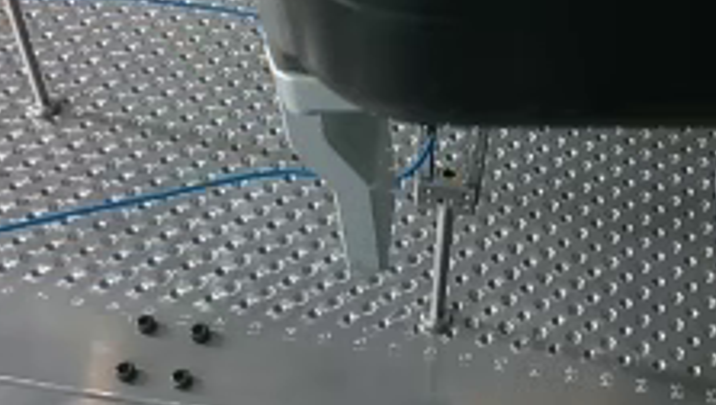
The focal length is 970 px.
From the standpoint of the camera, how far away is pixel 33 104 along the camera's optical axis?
68.6 cm

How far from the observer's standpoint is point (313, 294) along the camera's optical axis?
579 millimetres

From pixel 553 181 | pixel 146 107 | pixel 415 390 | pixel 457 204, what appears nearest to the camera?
pixel 457 204

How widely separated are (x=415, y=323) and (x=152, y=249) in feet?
0.54

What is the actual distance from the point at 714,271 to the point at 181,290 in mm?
321

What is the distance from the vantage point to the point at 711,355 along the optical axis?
54.5cm

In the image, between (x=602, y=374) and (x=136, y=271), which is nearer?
(x=602, y=374)

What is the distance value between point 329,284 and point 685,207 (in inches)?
9.37

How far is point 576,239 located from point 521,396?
0.12 m

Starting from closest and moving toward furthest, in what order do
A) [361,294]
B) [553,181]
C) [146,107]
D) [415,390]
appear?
1. [415,390]
2. [361,294]
3. [553,181]
4. [146,107]

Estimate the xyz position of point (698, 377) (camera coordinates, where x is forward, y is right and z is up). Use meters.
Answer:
(0.536, 0.192, -0.099)

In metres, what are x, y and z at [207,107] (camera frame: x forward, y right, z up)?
(0.684, -0.102, 0.065)

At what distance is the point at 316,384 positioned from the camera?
53.8cm

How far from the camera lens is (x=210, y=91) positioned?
2.278ft

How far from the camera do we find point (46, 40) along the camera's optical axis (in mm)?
730

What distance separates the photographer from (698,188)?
63.2 centimetres

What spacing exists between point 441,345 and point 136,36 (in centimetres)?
34.0

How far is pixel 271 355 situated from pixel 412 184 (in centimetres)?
15.1

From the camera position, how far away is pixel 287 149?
659mm

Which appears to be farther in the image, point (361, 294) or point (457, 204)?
point (361, 294)

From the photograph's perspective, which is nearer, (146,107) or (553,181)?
(553,181)

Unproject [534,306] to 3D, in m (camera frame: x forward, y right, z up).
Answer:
(0.570, 0.104, -0.062)

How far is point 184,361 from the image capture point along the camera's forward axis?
0.55 metres
